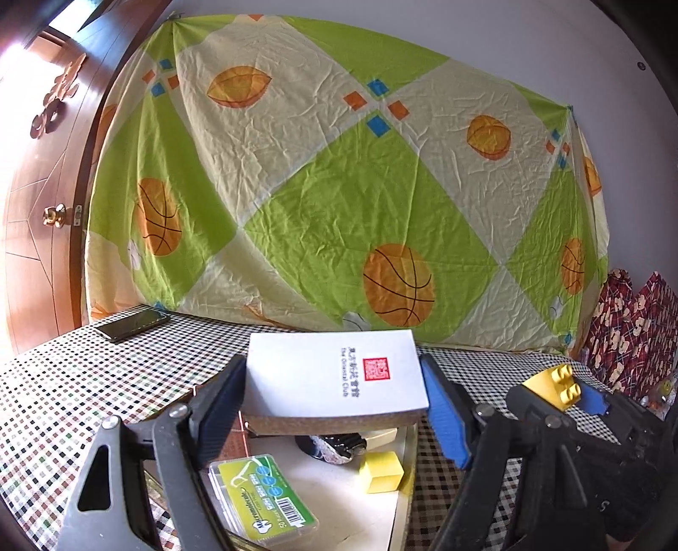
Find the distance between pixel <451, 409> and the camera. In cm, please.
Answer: 7.4 centimeters
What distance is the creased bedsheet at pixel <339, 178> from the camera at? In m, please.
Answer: 0.436 meters
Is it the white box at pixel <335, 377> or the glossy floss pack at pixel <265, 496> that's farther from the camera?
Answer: the glossy floss pack
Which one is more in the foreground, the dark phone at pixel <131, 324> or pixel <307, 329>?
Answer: the dark phone at pixel <131, 324>
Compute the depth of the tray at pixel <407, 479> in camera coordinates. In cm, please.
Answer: 14.7 centimeters
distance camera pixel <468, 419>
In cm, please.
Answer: 6.7 centimeters
